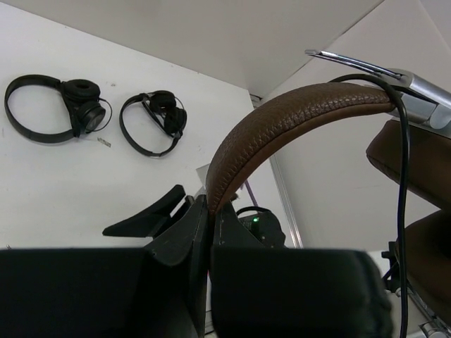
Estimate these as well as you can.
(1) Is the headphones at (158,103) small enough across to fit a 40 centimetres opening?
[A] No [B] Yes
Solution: B
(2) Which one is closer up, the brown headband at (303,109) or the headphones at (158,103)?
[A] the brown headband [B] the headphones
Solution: A
